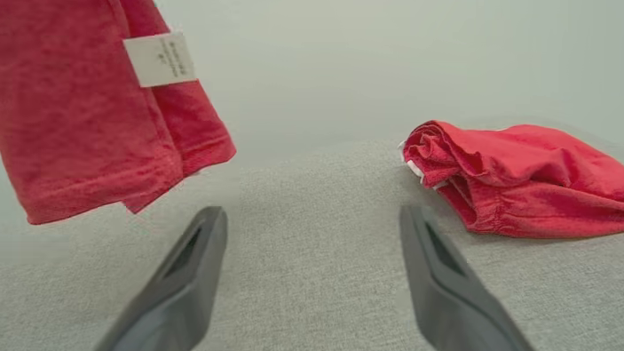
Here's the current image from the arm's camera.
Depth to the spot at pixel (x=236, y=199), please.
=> approx. 42.4 cm
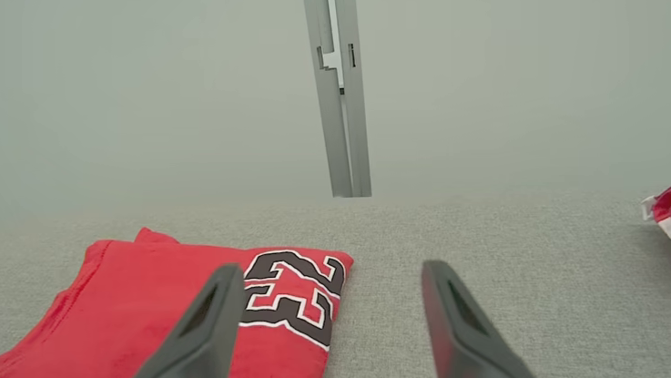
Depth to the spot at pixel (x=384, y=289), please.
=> approx. 32.7 cm
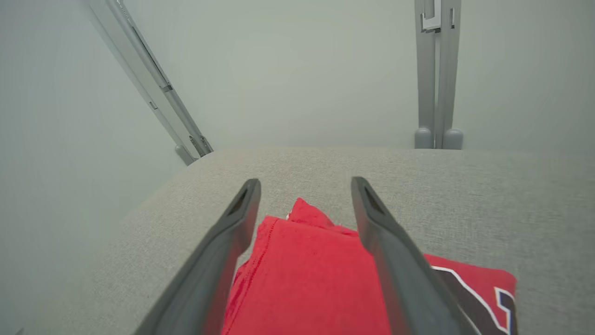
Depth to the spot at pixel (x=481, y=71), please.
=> approx. 45.6 cm
